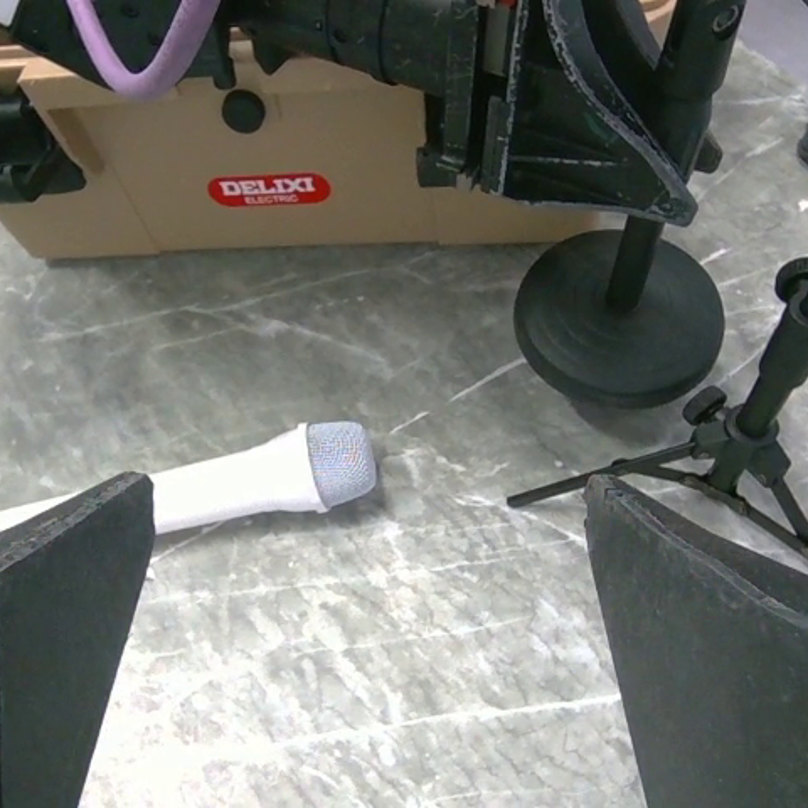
which side of the image does the tan case at (334, 108) need to move toward to line up with the gripper? Return JSON. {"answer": "right"}
what sideways direction should the red-and-white sticker move in to be centred in the image horizontally? Return JSON. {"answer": "right"}
Toward the tan case at (334, 108), does the white microphone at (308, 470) need to move up or down in the image? Return JSON. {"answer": "up"}
As seen in the frame, on which horizontal side of the white microphone are the fingertips? Return JSON. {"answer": "right"}
Moving the gripper 300 millimeters ahead, are its fingertips left short of the white microphone? Return JSON. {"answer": false}
From the red-and-white sticker, is the white microphone down or up in the frame? Return JSON. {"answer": "down"}
